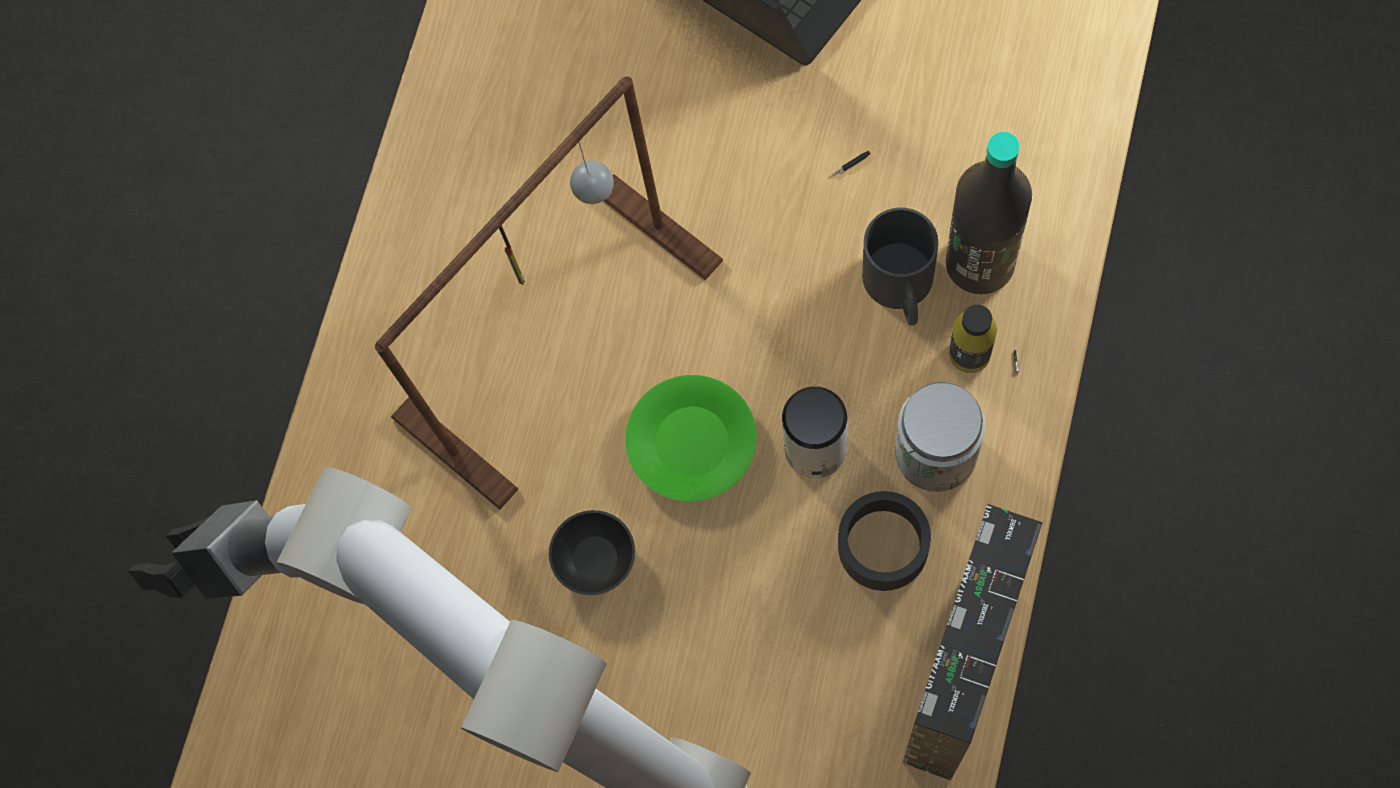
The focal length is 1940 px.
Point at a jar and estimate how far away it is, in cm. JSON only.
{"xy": [939, 436], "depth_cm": 193.0}
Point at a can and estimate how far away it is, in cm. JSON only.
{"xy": [815, 431], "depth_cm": 194.3}
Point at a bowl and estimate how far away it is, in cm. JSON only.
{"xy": [592, 552], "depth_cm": 204.2}
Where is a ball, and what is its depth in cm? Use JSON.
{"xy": [591, 182], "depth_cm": 187.4}
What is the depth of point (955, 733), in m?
1.67
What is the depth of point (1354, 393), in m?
2.70
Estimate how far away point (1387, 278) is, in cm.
274.3
